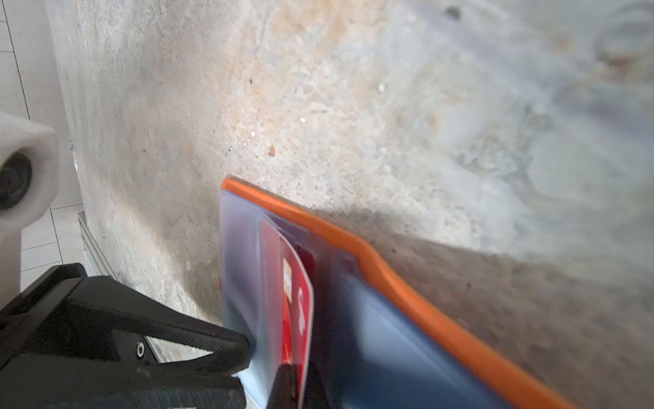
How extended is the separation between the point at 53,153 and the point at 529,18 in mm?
133

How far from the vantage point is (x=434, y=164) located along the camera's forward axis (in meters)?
0.071

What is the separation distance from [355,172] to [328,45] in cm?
3.3

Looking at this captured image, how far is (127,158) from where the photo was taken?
0.238 m

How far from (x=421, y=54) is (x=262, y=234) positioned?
0.077 meters

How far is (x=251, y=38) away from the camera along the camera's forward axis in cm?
10.4

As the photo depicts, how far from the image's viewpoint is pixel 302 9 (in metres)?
0.087

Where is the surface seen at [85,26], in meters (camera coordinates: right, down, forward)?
(-0.217, -0.150, 0.252)

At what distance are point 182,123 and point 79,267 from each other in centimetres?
9.0

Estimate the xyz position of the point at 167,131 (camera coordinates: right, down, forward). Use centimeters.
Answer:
(-9.4, -4.0, 17.1)

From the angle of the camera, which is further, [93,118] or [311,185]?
[93,118]

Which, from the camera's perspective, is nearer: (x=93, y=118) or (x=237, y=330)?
(x=237, y=330)

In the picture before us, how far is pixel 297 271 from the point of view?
9.7 cm

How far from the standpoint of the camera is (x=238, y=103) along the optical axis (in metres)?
0.116

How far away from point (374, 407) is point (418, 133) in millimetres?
70

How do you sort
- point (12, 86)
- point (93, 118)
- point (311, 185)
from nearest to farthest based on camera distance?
1. point (311, 185)
2. point (93, 118)
3. point (12, 86)

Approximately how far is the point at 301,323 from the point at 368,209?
4.0cm

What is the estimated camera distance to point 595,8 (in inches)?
2.01

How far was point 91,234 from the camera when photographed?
0.465 m

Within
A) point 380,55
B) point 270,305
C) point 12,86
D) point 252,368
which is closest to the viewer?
point 380,55

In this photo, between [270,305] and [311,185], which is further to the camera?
[270,305]

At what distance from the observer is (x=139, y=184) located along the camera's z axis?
0.229m

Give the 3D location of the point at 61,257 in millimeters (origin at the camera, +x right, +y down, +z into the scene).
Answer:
(-506, 93, 531)
